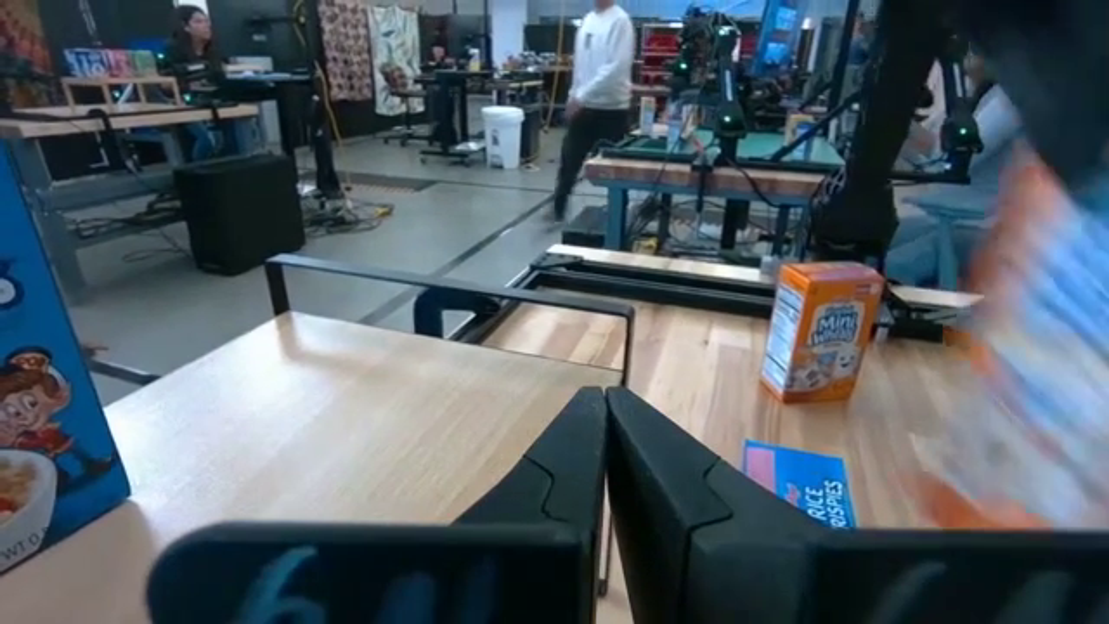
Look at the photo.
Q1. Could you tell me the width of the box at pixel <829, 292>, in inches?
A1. Looks like 3.3 inches.

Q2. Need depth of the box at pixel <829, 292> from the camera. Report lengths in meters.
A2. 0.473 meters or so.

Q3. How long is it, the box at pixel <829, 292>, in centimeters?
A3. around 12.9 centimeters

